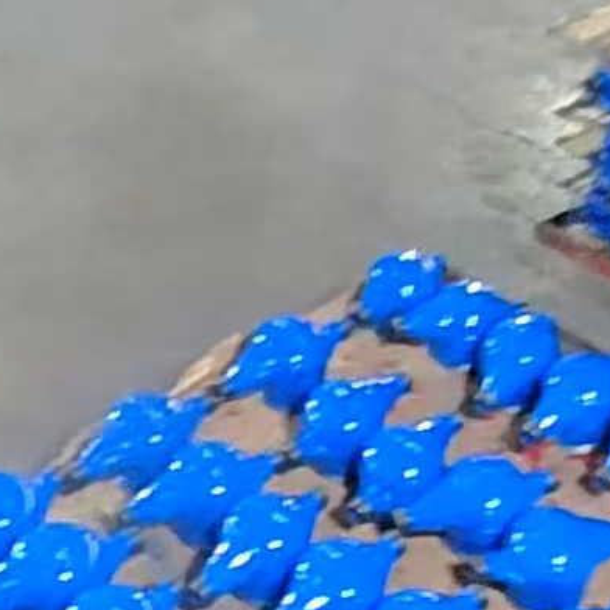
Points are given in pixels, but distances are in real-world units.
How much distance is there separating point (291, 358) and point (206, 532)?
251 millimetres

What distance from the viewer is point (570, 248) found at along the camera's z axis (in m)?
1.613

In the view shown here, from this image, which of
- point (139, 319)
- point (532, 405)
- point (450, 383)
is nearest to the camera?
point (532, 405)

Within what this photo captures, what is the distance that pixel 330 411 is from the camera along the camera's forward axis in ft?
3.888

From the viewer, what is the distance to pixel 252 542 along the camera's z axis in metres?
1.034

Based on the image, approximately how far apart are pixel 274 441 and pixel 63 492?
0.253 metres

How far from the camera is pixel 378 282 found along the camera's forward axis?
1380 mm

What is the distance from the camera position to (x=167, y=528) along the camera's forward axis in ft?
3.601

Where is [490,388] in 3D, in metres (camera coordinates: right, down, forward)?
(0.212, 0.095, 1.243)

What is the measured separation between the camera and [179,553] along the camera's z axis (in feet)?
3.596

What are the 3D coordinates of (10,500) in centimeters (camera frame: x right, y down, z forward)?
(-28.4, 19.1, 108.2)

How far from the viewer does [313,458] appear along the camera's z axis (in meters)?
1.169

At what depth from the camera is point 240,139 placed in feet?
6.860

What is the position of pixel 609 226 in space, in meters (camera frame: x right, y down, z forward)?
(0.424, -0.109, 1.532)

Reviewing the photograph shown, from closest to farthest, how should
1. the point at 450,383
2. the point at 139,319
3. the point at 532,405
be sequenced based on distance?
the point at 532,405
the point at 450,383
the point at 139,319

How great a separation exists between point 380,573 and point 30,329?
0.812 metres

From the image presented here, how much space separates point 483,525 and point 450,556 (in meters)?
0.050

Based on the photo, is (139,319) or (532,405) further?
(139,319)

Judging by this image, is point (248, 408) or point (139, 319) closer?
point (248, 408)

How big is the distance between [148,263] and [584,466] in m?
0.854

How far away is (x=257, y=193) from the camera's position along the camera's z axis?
195.8 centimetres

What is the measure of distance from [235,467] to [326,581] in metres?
0.172
